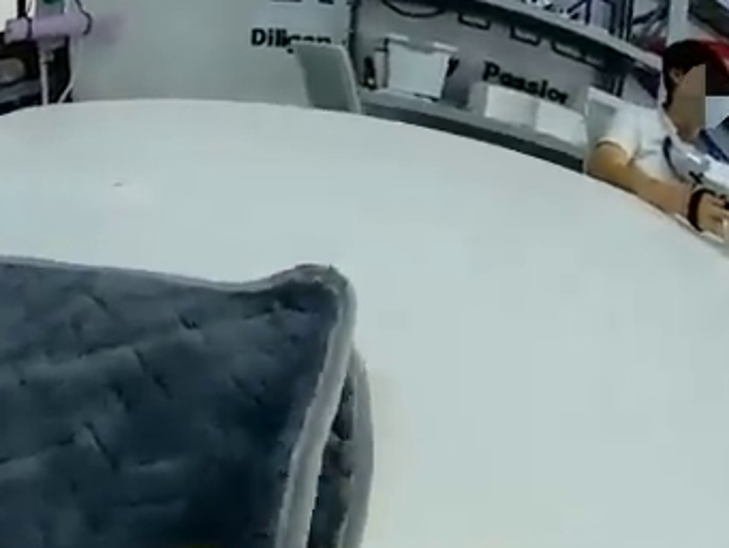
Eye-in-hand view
Question: What's the distance to the point at (x=338, y=99) from the camera position?
Answer: roughly 125.3 cm

Question: What depth does the camera see the point at (x=278, y=193) at?
Answer: roughly 38.0 cm

Question: Is the point at (x=582, y=418) further back in the scene than the point at (x=242, y=48)?
Answer: no

Question: If I'm looking through this camera, how far away is the point at (x=383, y=382)?
Answer: roughly 19.6 cm

Question: How far is the point at (x=229, y=195) from me, looking through this camera?
Answer: roughly 36.2 cm

Question: How far does the camera sit from the point at (x=456, y=65)?
Answer: roughly 223.5 cm

